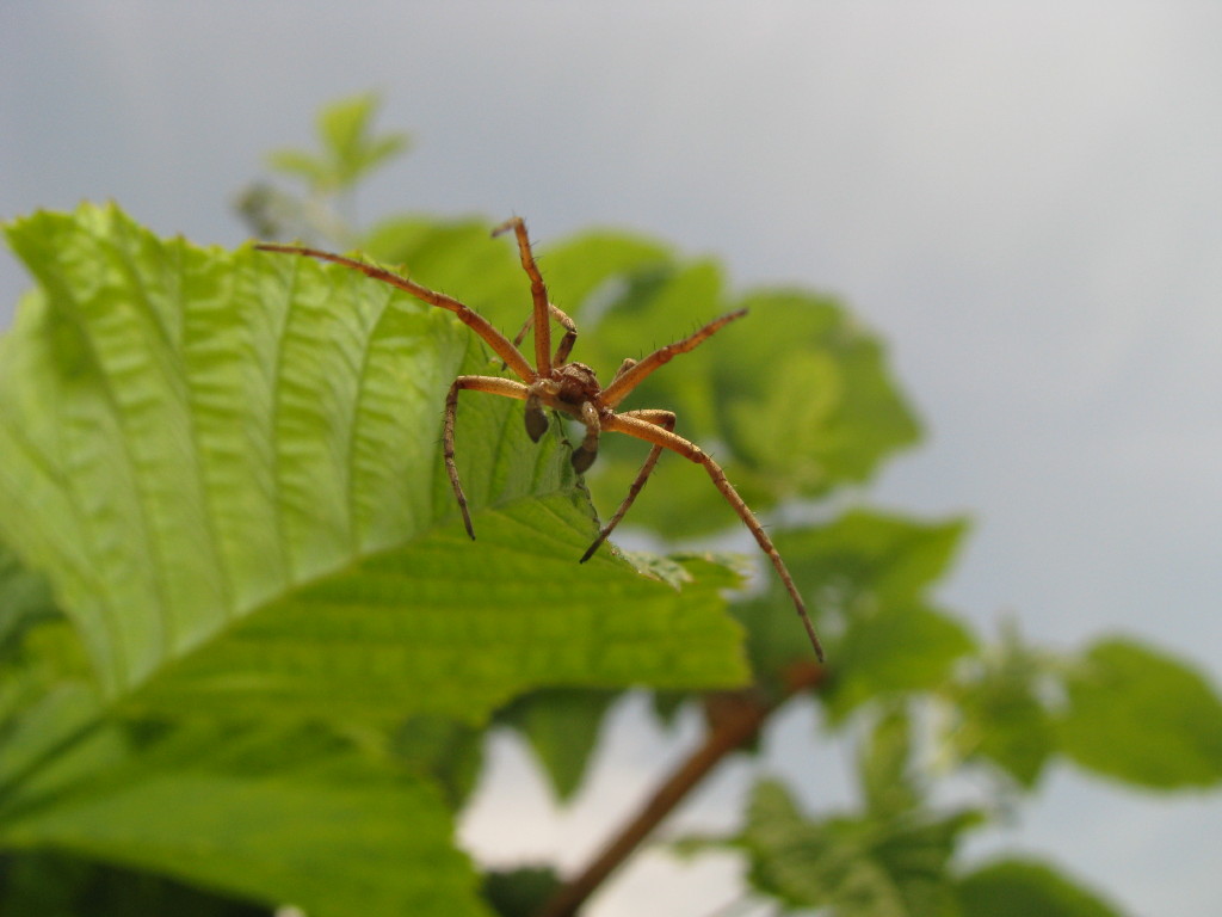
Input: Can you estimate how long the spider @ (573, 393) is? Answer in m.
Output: About 0.038 m.
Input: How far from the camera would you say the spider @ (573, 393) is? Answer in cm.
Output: About 7.3 cm.
